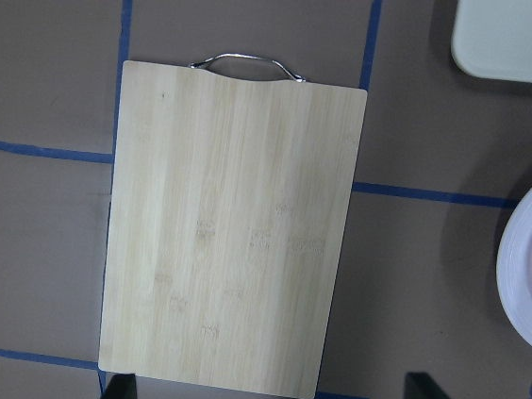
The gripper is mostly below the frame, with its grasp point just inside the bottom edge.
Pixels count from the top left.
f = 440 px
- Question for the scene: gripper goes 60 cm ahead in its facing direction — is the plate at x=514, y=261 still beyond it?
[1] No
[2] Yes
- [1] No
- Is the plate at x=514, y=261 to your left, gripper-wise?
[1] Yes
[2] No
- [2] No
